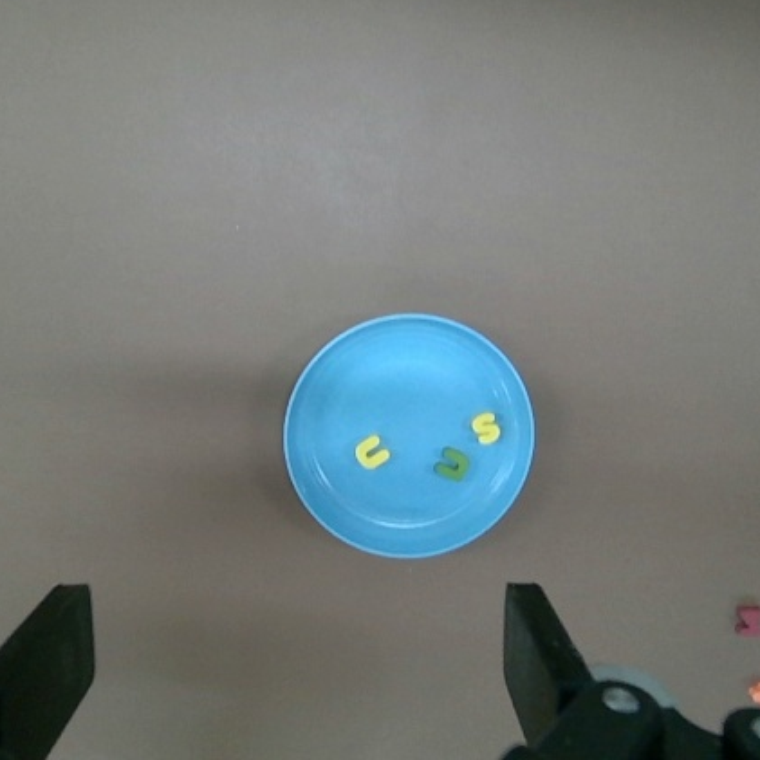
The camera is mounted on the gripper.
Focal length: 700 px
width across the blue plate at (x=408, y=381) ... 197 mm
